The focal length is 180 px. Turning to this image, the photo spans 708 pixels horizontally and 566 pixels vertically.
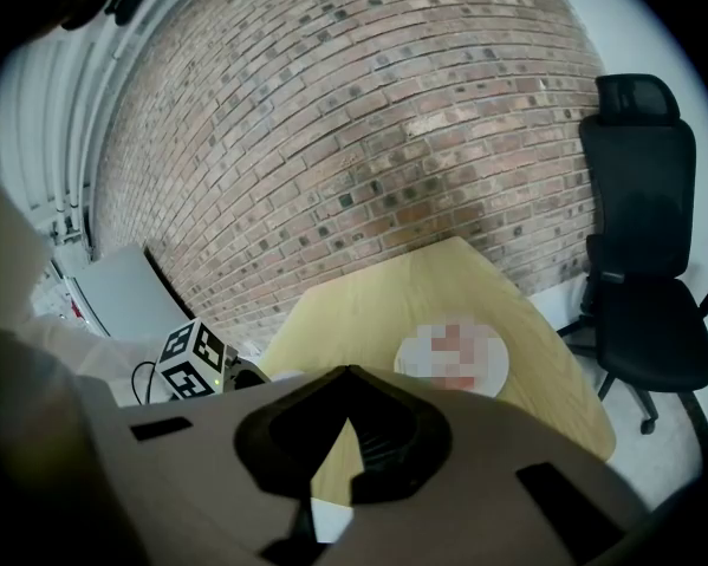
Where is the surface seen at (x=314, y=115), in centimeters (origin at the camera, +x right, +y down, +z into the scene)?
(-11.3, -50.6, 40.4)

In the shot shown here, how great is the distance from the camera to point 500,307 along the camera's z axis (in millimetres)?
249

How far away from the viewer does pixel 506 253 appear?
542 millimetres

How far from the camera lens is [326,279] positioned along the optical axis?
70.9 cm

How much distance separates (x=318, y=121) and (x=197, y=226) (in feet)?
2.363

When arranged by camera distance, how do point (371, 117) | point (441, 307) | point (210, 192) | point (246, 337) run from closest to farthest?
point (441, 307) → point (371, 117) → point (210, 192) → point (246, 337)

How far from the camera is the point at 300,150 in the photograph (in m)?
0.467

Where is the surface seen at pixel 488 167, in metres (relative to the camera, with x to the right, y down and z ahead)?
(0.419, -0.352, 0.413)

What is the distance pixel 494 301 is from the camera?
0.264 metres

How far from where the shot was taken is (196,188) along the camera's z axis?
1.826 feet

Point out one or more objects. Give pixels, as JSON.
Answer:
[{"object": "black office chair", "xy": [641, 216]}]

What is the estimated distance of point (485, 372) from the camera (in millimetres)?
178

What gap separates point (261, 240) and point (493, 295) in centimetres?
75.5

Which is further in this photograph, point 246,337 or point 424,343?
point 246,337

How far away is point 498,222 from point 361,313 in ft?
1.816

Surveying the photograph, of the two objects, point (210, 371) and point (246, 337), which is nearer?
point (210, 371)

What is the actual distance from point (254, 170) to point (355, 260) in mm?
493

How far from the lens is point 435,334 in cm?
26.7
